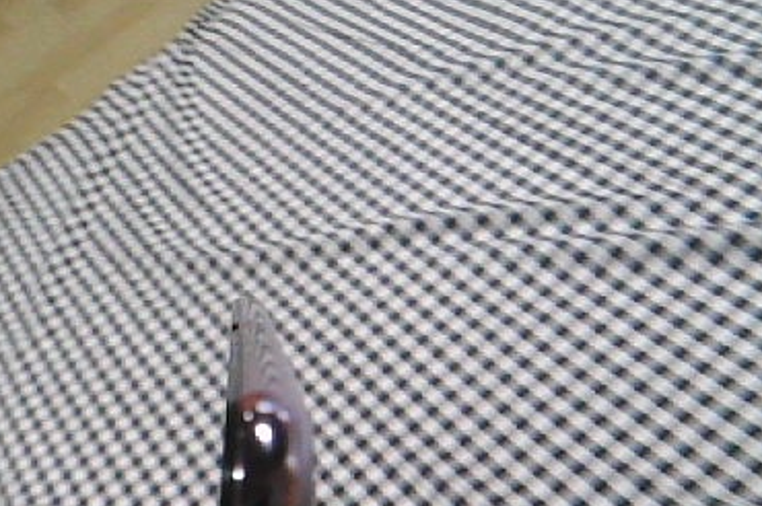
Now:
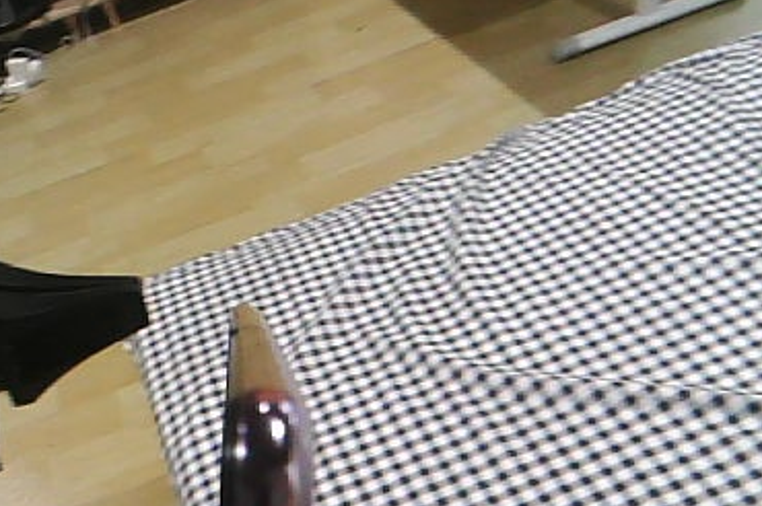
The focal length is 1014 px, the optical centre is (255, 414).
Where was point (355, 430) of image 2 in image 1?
[108, 348]
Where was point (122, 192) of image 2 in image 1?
out of view
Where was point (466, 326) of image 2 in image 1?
[193, 215]
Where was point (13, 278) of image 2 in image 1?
out of view
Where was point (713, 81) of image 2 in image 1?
out of view
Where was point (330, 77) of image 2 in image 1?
out of view
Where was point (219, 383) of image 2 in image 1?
out of view
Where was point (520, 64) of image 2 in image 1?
out of view
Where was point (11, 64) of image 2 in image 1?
out of view
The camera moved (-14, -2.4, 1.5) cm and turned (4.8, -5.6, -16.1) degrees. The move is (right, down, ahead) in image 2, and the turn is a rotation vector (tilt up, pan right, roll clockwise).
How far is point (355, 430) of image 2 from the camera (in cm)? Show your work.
Match in image 1: (108, 348)
Lens distortion: small
With the camera's turn undone = (108, 348) rotated by (-4.8, 5.6, 16.1) degrees = (219, 408)
Parallax in x = 219 - 355 = -136 px
Pixels from centre = 219 - 255 = -36 px
Depth = (focal length * move right - pixels from centre * move ahead) / parallax = (1014 * (-14) - (-36) * 1.5) / (-136) = (-14196 - (-54)) / (-136) = -14142 / (-136) = 104.0 cm
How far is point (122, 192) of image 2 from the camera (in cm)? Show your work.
Match in image 1: out of view, so can't triangulate
Depth by eye ≈ 267.9 cm
